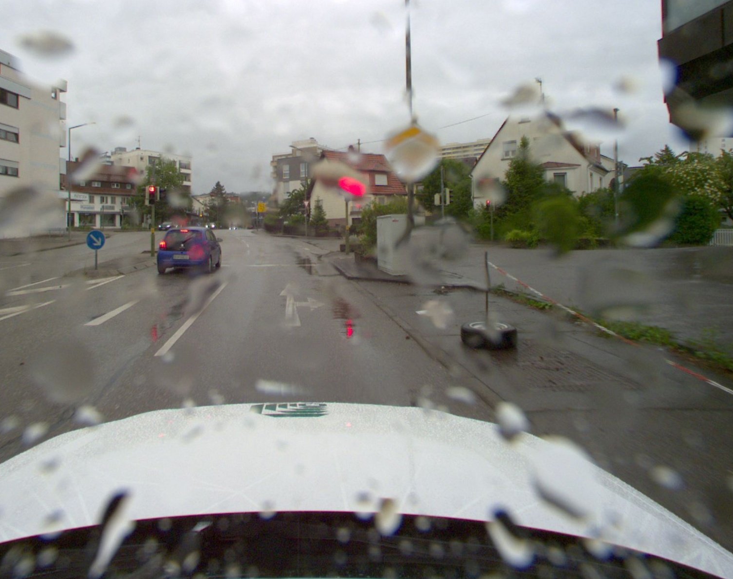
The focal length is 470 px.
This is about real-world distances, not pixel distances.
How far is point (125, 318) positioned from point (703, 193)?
35029 millimetres

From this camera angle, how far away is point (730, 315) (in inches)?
268

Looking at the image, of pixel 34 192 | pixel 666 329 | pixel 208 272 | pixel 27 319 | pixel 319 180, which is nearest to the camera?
pixel 666 329

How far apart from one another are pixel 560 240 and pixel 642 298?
14674 millimetres

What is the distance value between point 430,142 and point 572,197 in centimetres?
2869

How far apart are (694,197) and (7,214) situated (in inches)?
1839

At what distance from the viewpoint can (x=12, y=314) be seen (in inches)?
285

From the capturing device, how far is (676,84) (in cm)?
945

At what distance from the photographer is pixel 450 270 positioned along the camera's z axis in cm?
1299

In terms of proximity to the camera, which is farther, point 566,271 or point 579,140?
point 579,140

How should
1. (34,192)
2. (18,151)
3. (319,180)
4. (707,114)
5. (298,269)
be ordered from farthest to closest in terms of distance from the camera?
(319,180)
(34,192)
(18,151)
(298,269)
(707,114)

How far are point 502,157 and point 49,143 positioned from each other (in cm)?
4037

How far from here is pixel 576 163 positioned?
3655 cm

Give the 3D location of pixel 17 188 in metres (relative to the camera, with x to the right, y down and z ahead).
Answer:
(-28.10, -7.74, 33.37)

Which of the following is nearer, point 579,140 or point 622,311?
point 622,311

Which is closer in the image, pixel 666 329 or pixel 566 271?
pixel 666 329

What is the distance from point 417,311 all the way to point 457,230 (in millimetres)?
38095

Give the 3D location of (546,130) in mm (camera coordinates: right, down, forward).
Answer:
(13185, -11949, 37305)

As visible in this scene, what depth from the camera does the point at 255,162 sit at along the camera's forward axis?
7339cm

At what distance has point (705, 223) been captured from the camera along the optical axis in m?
30.7

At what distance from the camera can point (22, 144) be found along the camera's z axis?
3342cm

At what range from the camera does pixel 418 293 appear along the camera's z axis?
32.9ft

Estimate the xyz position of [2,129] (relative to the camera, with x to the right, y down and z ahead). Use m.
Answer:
(-28.26, -11.98, 31.32)
